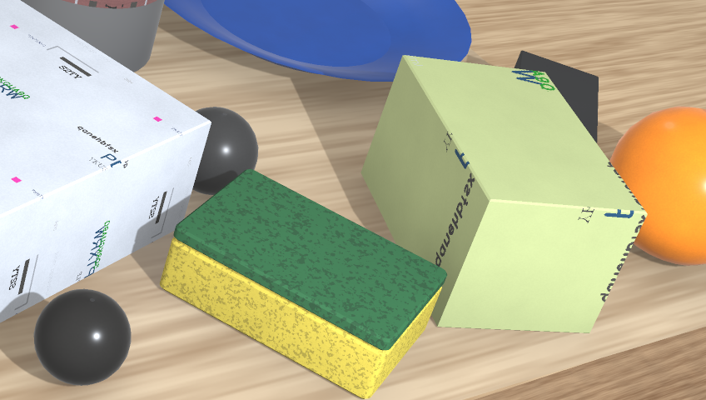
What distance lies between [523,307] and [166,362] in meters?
0.168

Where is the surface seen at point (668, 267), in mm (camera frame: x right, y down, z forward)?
(158, 34, 750)

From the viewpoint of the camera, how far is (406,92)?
695mm

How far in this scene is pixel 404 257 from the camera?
2.057 feet

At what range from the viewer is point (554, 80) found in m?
0.805

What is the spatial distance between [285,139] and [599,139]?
204 millimetres

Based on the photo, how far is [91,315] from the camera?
0.535 metres

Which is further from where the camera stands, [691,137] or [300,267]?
[691,137]

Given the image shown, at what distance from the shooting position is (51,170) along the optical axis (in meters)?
0.561

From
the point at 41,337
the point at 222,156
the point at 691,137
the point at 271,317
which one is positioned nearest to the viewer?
the point at 41,337

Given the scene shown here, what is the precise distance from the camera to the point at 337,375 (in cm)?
59.2

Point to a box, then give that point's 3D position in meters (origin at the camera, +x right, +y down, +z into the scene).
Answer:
(500, 196), at (0.061, -0.002, 0.618)

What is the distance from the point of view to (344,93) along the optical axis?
80.1 centimetres

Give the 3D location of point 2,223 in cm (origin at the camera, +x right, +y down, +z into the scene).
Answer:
(-12.5, 0.8, 53.2)

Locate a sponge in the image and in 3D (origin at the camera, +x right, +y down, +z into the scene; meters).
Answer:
(303,281), at (-0.020, 0.032, 0.592)

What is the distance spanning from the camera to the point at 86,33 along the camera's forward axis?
720 mm

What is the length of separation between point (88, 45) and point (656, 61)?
44.7 centimetres

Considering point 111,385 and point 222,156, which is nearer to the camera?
point 111,385

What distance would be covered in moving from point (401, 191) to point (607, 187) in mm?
97
